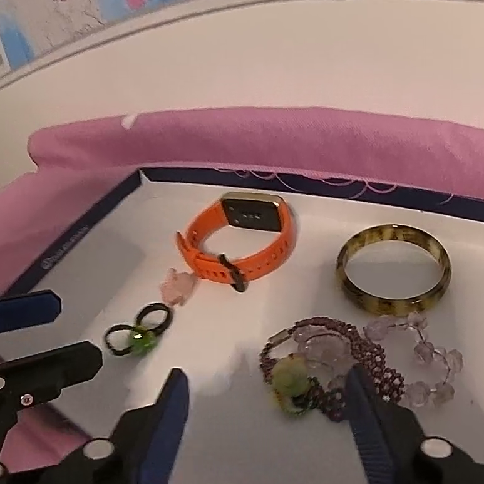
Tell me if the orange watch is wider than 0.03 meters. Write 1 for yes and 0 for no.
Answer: 1
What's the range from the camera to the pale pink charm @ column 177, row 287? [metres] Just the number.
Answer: 0.218
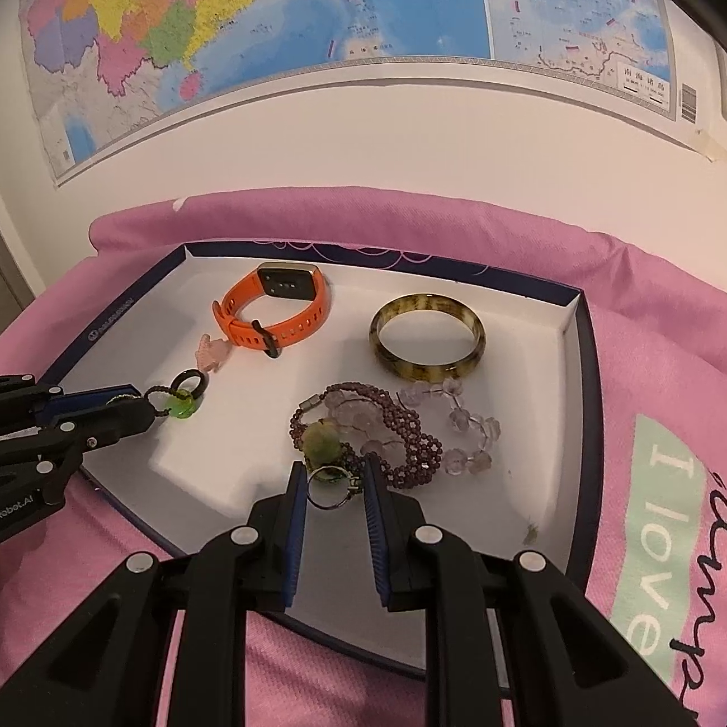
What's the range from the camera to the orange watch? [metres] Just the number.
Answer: 0.205
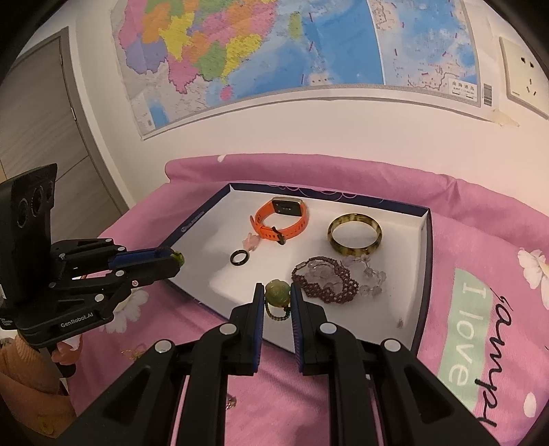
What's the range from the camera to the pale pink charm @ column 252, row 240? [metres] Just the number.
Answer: 0.250
